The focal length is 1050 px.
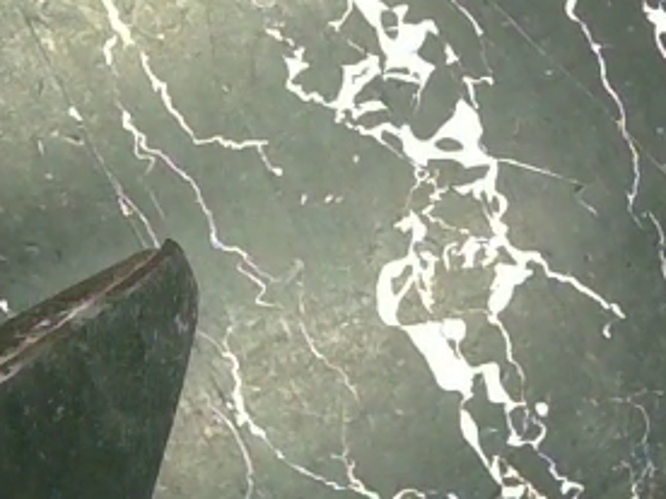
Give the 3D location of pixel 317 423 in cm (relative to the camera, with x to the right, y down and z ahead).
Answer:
(-0.3, 5.2, 32.9)

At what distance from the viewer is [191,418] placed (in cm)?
31.8

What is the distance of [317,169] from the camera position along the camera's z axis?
1.059 feet

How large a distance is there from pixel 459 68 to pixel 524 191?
0.047m

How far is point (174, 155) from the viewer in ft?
1.017

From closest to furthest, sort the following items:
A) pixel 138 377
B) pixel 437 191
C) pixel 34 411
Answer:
pixel 34 411, pixel 138 377, pixel 437 191

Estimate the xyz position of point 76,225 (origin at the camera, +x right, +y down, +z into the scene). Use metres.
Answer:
(-0.069, -0.008, 0.304)

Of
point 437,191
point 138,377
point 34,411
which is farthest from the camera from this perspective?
point 437,191

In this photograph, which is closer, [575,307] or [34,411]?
[34,411]

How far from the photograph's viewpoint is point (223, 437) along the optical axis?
321 millimetres

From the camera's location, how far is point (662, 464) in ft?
1.208

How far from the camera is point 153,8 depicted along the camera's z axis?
1.002 ft

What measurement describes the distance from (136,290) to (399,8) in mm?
212

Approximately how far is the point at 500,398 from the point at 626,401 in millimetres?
49

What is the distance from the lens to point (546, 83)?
343 mm

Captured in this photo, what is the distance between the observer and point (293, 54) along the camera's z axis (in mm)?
318

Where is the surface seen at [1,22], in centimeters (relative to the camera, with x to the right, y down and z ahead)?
(-8.8, -6.2, 29.4)

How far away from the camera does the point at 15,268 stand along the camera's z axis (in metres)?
0.301

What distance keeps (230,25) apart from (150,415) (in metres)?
0.190

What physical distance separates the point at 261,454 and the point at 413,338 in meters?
0.057

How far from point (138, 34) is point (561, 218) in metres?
0.148
